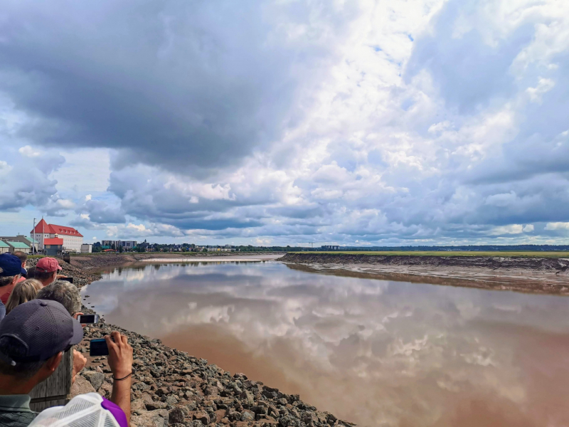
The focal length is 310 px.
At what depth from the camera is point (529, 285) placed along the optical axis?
3125 centimetres

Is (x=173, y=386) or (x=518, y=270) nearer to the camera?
(x=173, y=386)

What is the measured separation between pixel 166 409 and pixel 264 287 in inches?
933

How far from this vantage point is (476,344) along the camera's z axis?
1265 centimetres

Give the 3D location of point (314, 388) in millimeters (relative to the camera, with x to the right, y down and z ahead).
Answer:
(891, 5167, 9172)

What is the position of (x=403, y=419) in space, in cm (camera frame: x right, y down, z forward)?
(297, 513, 775)

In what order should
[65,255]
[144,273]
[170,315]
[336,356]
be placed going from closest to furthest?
[336,356] < [170,315] < [144,273] < [65,255]

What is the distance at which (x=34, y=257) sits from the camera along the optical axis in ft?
173

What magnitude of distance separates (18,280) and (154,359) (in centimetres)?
643

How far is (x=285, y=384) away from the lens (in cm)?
942

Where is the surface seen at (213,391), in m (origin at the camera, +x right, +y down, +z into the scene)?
(-1.82, 4.52, 7.93)

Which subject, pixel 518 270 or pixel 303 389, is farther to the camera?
pixel 518 270

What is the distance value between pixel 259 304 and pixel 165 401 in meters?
13.6

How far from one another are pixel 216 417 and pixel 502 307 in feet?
67.6

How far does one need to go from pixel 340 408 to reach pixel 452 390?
3.50m

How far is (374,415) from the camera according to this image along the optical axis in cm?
791

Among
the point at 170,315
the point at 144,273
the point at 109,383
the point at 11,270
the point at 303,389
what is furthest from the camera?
the point at 144,273

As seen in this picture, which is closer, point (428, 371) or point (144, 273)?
point (428, 371)

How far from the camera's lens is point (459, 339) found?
43.1 feet

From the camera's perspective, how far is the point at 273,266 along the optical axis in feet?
218

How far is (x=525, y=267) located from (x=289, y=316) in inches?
1878

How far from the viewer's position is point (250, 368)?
34.4ft

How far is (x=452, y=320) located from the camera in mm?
16438
